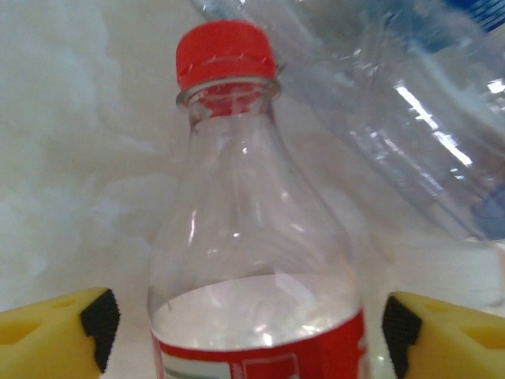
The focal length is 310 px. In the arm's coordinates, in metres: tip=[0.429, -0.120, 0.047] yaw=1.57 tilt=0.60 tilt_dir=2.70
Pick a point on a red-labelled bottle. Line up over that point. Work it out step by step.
Red-labelled bottle: at (255, 298)
Spot straight below the gripper: (249, 305)
Offset right in the picture ≈ -0.007 m
Offset up in the picture ≈ 0.009 m
Picture right, in the arm's axes = (cos(yaw), sin(yaw)) = (cos(1.57), sin(1.57)) = (0.001, 1.000)
Picture up, in the arm's axes = (-sin(yaw), cos(yaw)) = (-1.000, 0.001)
Move = offset right × picture right + offset up × picture up = -0.007 × (0.001, 1.000) + 0.009 × (-1.000, 0.001) = (-0.009, -0.007) m
New position = tip + move = (0.429, -0.120) + (-0.009, -0.007) = (0.420, -0.127) m
Distance to move = √((-0.009)² + (-0.007)²) = 0.011 m
Lined up to begin with (within 0.02 m)? 0.011 < 0.02, so yes
